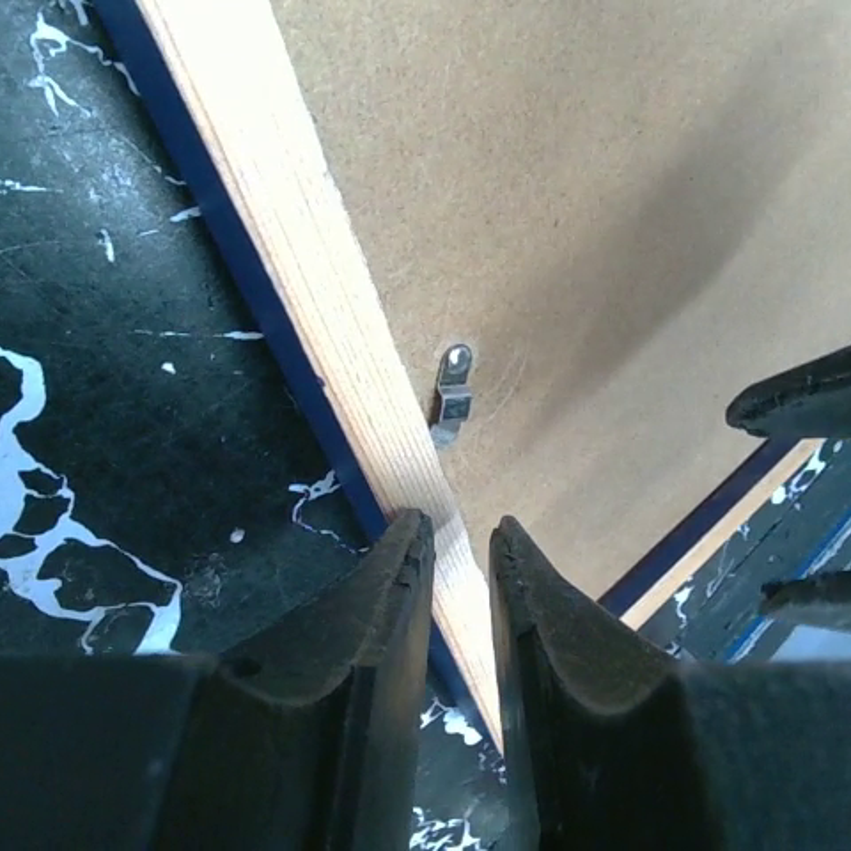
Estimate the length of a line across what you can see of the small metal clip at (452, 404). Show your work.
Actual size ≈ 2.2 cm
Opposite edges: (448, 445), (459, 344)
Size in pixels = √((459 − 448)² + (445 − 344)²) = 102 px
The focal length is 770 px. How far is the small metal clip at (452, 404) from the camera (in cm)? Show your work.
Depth = focal length × actual size ÷ size in pixels = 770 × 2.2 ÷ 102 = 16.6 cm
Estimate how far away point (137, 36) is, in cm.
9.5
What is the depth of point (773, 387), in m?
0.143
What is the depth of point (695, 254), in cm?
18.9
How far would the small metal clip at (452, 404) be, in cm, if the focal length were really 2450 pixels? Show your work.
Depth = focal length × actual size ÷ size in pixels = 2450 × 2.2 ÷ 102 = 52.8 cm
